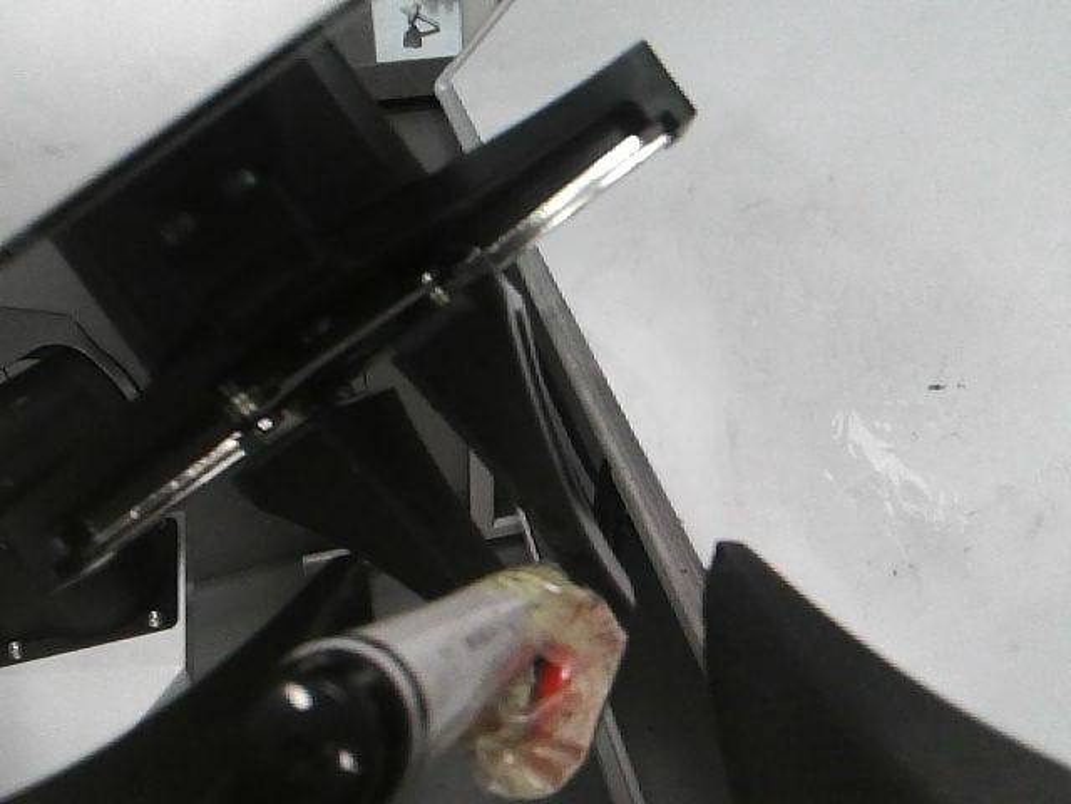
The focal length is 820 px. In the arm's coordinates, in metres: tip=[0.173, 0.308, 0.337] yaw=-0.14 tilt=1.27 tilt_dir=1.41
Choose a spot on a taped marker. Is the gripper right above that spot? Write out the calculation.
Taped marker: pixel (469, 645)
Where the gripper would land: (547, 607)
Error right in the image ≈ -0.010 m
Error up in the image ≈ -0.022 m
Image right, in the arm's axes = (cos(yaw), sin(yaw)) = (cos(-0.14), sin(-0.14)) = (0.990, -0.140)
Image up, in the arm's axes = (-sin(yaw), cos(yaw)) = (0.140, 0.990)
Move = error right × image right + error up × image up = -0.010 × (0.990, -0.140) + (-0.022) × (0.140, 0.990) = (-0.013, -0.020) m
New position = tip + move = (0.173, 0.308) + (-0.013, -0.020) = (0.160, 0.288) m
Length of the move = √((-0.013)² + (-0.020)²) = 0.024 m
Lined up (within 0.02 m)? 0.024 ≥ 0.02, so no
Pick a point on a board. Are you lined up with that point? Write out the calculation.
Board: pixel (871, 253)
Where the gripper would land: (547, 607)
Error right in the image ≈ 0.158 m
Error up in the image ≈ 0.256 m
Image right, in the arm's axes = (cos(yaw), sin(yaw)) = (cos(-0.14), sin(-0.14)) = (0.990, -0.140)
Image up, in the arm's axes = (-sin(yaw), cos(yaw)) = (0.140, 0.990)
Move = error right × image right + error up × image up = 0.158 × (0.990, -0.140) + 0.256 × (0.140, 0.990) = (0.192, 0.231) m
New position = tip + move = (0.173, 0.308) + (0.192, 0.231) = (0.365, 0.539) m
Length of the move = √(0.192² + 0.231²) = 0.300 m
Lined up (within 0.02 m)? 0.300 ≥ 0.02, so no
